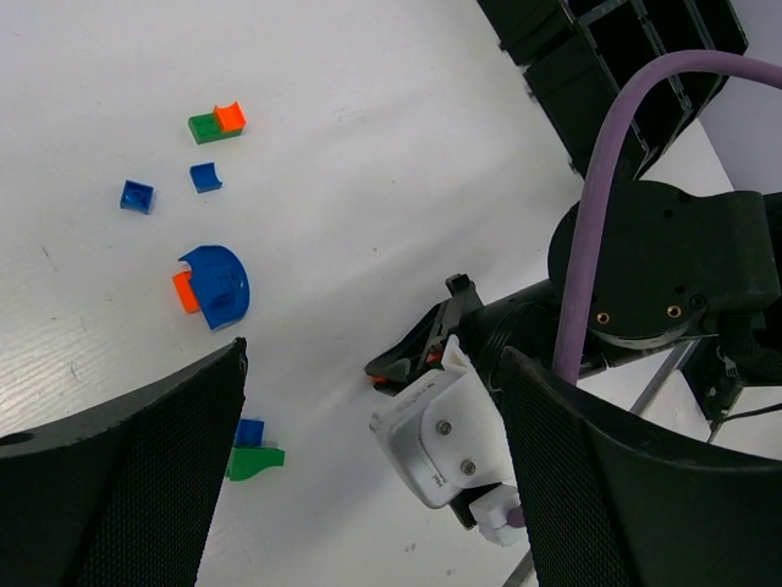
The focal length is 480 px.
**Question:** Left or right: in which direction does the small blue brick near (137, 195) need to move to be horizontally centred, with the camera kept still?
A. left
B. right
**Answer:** B

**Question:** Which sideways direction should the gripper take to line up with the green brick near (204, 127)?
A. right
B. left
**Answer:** B

